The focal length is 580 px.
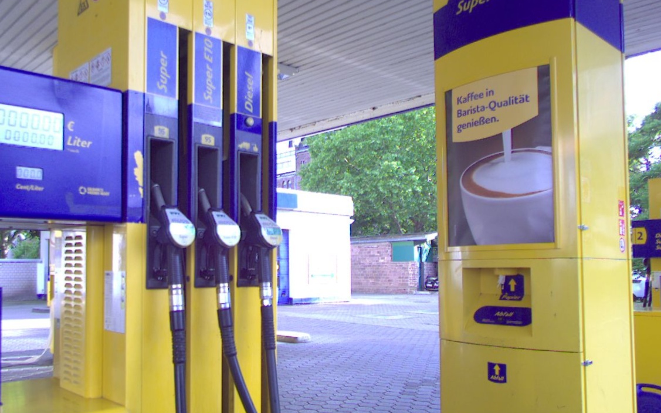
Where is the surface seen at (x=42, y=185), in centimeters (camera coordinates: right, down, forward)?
(-62, -5, 119)

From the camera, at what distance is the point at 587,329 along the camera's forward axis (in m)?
16.3

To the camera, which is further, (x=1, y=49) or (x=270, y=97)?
(x=270, y=97)

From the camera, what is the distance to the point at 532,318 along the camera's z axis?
62.6 ft

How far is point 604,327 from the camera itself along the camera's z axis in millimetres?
17005

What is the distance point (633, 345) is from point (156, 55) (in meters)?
5.59

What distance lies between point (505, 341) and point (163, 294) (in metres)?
11.9

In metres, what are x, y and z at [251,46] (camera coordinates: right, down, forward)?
(-0.23, -0.44, 1.68)

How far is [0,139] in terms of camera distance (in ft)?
3.73

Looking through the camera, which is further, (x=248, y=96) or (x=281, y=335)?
(x=281, y=335)

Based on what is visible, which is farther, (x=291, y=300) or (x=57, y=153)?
(x=291, y=300)

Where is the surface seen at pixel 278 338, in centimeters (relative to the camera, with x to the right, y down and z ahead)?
(-104, 251, 1138)

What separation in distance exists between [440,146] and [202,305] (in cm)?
732

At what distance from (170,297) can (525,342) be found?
38.3ft

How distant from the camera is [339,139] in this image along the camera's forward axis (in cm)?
3939

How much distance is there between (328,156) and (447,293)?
35912 millimetres

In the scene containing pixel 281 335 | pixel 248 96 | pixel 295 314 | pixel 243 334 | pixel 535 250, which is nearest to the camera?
pixel 248 96

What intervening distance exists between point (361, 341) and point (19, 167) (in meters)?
10.8

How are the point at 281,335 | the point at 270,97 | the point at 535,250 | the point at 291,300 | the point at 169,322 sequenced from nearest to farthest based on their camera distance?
1. the point at 270,97
2. the point at 535,250
3. the point at 281,335
4. the point at 169,322
5. the point at 291,300

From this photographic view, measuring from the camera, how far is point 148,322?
581 inches

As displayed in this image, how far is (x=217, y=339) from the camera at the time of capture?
396 inches

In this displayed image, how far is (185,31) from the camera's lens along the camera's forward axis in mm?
1442

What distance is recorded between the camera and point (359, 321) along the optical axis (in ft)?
54.1
